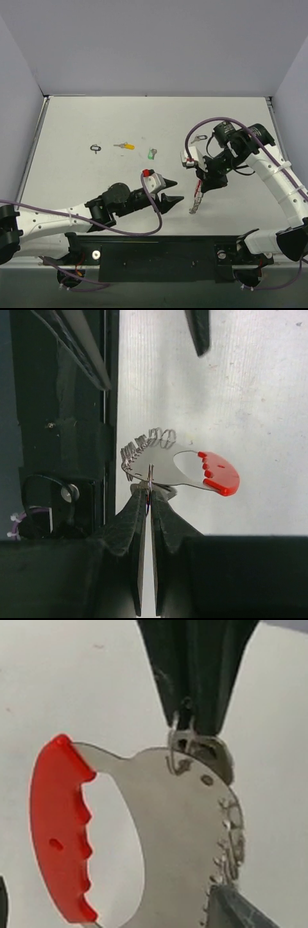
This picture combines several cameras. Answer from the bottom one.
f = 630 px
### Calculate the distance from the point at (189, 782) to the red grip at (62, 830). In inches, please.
2.6 inches

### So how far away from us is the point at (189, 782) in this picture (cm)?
20.1 centimeters

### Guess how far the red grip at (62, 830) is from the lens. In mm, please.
243 millimeters

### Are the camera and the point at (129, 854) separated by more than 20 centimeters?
yes

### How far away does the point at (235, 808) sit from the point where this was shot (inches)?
7.8 inches

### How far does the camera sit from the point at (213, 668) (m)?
0.171 meters

